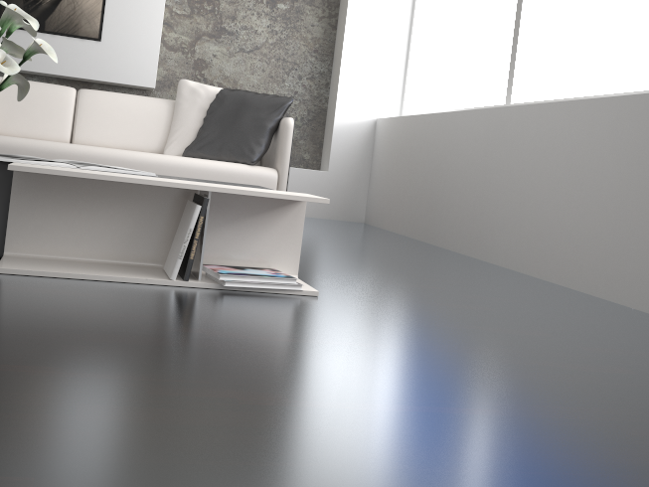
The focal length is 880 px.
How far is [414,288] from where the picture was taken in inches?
131

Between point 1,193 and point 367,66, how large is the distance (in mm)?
4670

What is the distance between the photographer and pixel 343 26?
7.09m

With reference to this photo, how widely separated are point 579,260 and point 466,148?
154 cm

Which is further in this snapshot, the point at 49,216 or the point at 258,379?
the point at 49,216

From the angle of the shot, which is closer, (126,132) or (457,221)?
(126,132)

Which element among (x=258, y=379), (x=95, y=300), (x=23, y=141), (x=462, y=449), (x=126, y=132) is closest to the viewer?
(x=462, y=449)

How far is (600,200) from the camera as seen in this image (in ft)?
12.4

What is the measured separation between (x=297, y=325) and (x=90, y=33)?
16.2 ft

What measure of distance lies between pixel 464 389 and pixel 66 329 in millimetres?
860

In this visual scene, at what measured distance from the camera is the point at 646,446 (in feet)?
5.00

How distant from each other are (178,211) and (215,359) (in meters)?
1.23

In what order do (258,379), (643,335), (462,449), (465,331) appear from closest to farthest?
(462,449), (258,379), (465,331), (643,335)

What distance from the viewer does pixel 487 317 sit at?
2.80 meters

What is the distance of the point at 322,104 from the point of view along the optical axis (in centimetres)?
734

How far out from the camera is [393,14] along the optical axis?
7.11m

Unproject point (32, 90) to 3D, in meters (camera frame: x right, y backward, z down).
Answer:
(-1.62, -4.84, -0.85)

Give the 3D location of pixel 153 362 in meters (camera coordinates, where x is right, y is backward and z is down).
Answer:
(-0.33, -1.73, 0.23)

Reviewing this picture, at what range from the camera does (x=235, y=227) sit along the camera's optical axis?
3019 mm

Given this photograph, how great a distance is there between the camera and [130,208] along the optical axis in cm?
292

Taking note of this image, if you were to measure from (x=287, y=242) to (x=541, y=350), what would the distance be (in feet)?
3.49

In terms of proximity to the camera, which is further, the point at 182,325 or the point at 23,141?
the point at 23,141

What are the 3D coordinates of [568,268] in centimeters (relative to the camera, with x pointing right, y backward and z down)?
(112, -399, 11)
